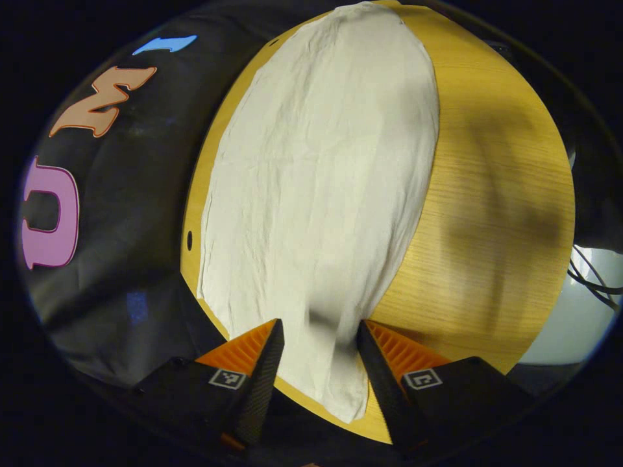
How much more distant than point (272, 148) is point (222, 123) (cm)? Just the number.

20.8

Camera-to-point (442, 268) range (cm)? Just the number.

10.9

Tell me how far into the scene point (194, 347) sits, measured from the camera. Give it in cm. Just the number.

52.1

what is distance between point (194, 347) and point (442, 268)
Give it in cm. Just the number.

75.6

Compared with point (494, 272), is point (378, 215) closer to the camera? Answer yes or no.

no

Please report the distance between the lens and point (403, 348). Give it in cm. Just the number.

9.0

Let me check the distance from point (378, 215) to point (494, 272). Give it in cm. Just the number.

9.0

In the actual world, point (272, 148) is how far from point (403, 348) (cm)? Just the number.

25.3

